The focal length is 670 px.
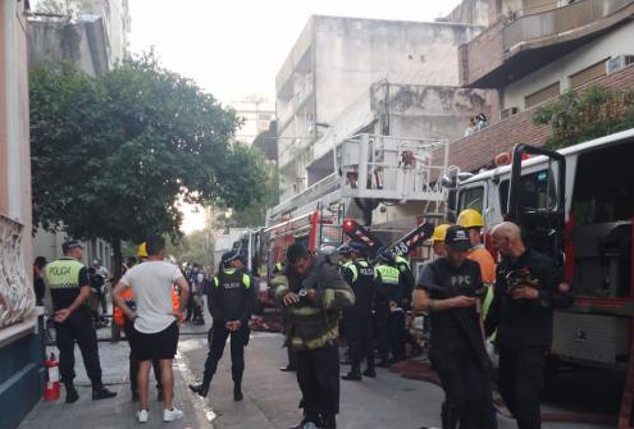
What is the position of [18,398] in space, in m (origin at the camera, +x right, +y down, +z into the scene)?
(-2.80, 1.73, 6.21)

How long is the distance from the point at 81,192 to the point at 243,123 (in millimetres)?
4604

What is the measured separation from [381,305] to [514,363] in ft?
14.6

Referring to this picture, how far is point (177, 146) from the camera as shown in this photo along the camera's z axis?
14745 millimetres

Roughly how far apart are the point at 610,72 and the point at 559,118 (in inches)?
164

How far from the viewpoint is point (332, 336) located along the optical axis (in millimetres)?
5602

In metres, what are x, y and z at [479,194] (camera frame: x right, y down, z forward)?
(2.01, -0.25, 8.32)

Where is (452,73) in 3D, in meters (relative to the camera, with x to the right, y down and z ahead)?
(6.97, -7.22, 34.73)

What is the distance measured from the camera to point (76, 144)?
13.8 metres

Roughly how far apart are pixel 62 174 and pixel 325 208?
544 centimetres

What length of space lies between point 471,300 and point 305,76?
37.2 m

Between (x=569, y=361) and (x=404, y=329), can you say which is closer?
(x=569, y=361)

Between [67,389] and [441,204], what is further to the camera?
[441,204]

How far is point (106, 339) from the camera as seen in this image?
547 inches

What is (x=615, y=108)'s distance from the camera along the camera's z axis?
11.7 meters

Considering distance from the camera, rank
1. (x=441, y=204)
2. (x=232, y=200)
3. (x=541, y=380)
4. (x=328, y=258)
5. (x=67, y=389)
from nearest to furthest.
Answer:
(x=541, y=380), (x=328, y=258), (x=67, y=389), (x=441, y=204), (x=232, y=200)

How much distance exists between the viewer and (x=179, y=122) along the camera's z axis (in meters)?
14.5

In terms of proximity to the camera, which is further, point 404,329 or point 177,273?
point 404,329

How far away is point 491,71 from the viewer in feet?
63.6

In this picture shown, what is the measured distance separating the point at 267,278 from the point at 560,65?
9.60 m

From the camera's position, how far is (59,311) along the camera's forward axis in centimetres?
715

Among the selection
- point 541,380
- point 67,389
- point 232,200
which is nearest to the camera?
point 541,380

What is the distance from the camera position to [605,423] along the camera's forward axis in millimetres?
5964
